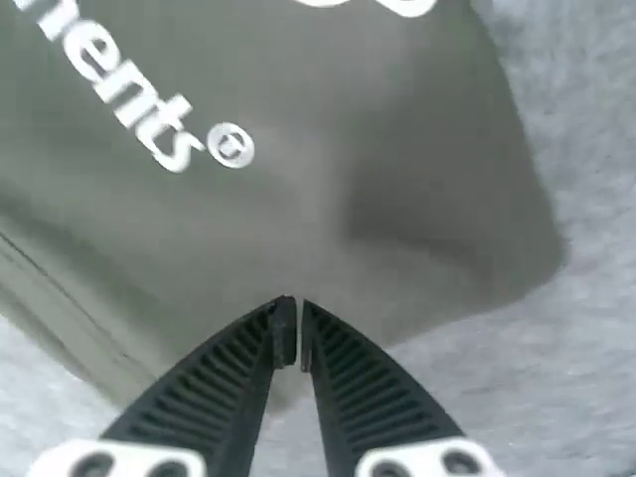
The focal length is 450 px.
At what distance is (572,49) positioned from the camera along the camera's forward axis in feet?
0.467

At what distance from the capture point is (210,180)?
0.157 m

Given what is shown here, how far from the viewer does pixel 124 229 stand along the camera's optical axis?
164mm

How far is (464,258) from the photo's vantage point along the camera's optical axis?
168 millimetres

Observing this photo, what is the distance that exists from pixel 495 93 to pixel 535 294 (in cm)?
7.8

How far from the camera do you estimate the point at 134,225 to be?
0.163 metres

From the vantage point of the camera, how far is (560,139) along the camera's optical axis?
0.501 ft

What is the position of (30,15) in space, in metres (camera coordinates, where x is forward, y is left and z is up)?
(0.137, 0.092, 0.069)

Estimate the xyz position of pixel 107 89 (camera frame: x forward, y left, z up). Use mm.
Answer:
(146, 71, 48)

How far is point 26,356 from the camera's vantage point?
185mm

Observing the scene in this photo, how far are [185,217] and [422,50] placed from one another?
9.9 cm

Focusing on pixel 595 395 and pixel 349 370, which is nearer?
pixel 349 370

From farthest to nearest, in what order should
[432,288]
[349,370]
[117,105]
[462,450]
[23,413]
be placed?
[23,413]
[432,288]
[117,105]
[349,370]
[462,450]

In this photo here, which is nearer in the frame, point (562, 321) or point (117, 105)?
point (117, 105)

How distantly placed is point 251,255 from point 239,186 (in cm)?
2.7

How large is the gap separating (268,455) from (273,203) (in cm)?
12.0

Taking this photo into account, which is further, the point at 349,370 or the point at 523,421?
the point at 523,421

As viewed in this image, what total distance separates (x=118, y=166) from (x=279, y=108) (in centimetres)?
5.9

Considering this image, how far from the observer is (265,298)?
0.573 ft

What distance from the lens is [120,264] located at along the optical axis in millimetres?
169

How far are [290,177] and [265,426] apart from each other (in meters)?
0.113

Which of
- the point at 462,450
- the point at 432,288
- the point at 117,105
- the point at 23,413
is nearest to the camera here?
the point at 462,450

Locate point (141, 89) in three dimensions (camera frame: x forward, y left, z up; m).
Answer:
(0.146, 0.060, 0.048)
